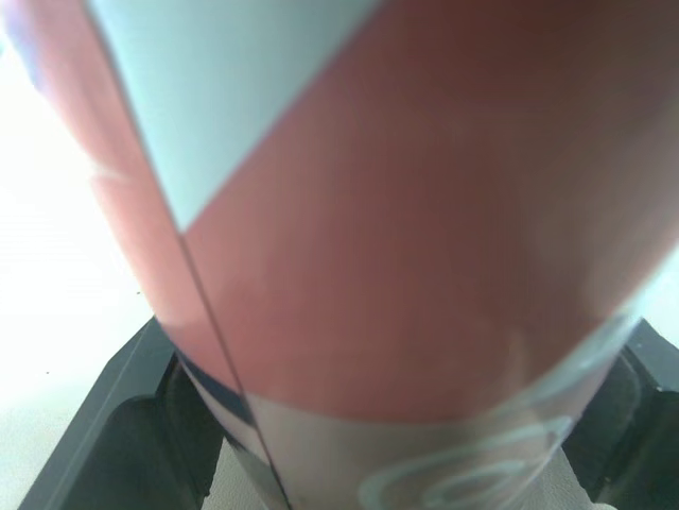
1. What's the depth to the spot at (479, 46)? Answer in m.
About 0.04 metres from the camera.
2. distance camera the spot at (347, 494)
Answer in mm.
61 millimetres or so.
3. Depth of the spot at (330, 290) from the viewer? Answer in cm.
Approximately 5 centimetres.
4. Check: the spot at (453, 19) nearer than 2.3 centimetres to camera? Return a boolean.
False
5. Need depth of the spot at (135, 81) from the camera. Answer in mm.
41 millimetres or so.
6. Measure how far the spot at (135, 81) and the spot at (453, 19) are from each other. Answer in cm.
Looks like 3 centimetres.
